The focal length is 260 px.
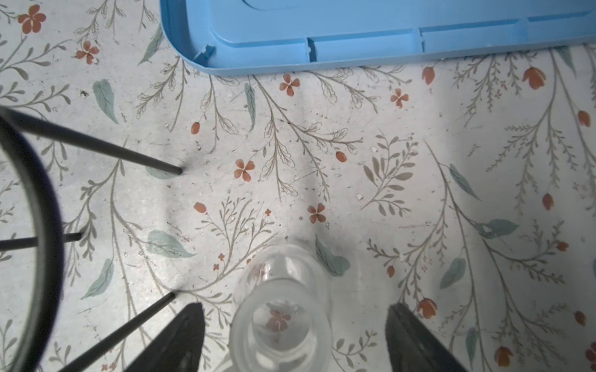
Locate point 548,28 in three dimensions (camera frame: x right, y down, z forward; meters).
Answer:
(0.174, -0.103, 0.177)

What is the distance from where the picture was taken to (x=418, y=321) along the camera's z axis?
86 mm

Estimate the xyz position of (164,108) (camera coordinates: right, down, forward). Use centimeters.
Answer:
(-9.0, -4.9, 17.2)

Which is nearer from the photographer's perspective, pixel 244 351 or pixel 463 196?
pixel 244 351

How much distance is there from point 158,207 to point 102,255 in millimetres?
44

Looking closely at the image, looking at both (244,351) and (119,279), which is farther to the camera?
(119,279)

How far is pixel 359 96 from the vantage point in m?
0.176

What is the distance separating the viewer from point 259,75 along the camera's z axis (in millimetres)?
175

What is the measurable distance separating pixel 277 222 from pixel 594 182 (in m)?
0.213

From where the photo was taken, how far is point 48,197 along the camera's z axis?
6.1 cm

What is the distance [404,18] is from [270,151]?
0.412 feet

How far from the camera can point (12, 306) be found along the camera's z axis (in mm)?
163

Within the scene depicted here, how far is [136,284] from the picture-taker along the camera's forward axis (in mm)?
166

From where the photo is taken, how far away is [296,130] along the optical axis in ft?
0.568

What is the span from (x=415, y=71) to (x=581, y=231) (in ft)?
0.478

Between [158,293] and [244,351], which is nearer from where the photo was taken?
[244,351]

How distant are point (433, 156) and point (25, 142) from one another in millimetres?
193

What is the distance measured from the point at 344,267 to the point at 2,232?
218 mm

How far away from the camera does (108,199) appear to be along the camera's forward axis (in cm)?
16.8

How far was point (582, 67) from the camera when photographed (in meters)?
0.180

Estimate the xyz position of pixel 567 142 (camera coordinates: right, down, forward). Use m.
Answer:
(0.183, -0.028, 0.177)
